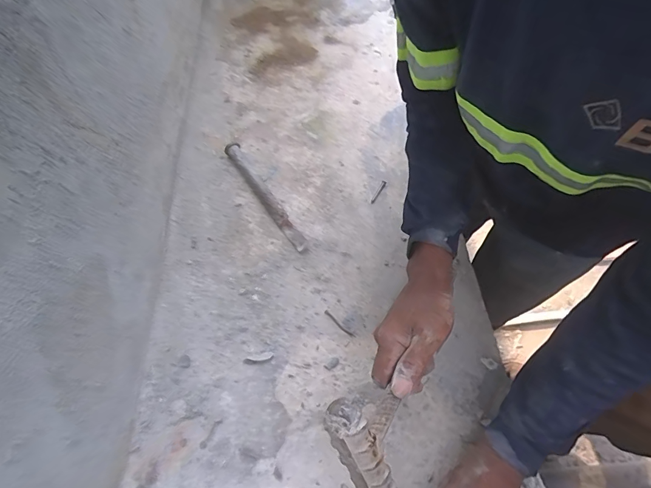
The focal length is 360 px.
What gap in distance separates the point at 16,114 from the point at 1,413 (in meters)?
0.210

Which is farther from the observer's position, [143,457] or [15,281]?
[143,457]

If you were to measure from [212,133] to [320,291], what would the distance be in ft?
1.164

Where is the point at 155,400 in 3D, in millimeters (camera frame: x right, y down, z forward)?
(-200, 185, 428)

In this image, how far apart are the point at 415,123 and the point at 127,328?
0.412m

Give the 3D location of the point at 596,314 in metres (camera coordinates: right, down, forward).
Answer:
(0.267, 0.070, 0.354)

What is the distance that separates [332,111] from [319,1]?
38.7cm

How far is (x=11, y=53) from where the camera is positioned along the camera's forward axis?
266 millimetres

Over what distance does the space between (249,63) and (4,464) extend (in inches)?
29.34

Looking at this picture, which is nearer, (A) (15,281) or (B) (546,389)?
(A) (15,281)

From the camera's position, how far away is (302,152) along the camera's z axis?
0.652m

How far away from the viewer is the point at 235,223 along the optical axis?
567 mm

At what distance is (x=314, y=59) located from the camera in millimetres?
774

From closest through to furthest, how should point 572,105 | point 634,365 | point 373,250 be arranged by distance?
point 572,105
point 634,365
point 373,250

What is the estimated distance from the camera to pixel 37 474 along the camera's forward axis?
0.265m

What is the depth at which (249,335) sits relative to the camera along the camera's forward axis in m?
0.492

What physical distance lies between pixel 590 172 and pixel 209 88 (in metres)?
0.691

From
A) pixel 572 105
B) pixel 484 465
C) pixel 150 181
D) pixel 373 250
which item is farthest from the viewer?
pixel 373 250

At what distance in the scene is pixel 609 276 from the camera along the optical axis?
357 mm

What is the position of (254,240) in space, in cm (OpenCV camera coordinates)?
(-11.1, -0.5, 56.6)

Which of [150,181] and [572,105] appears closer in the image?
[572,105]

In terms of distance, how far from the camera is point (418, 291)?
374 mm

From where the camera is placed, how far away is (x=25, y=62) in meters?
0.278
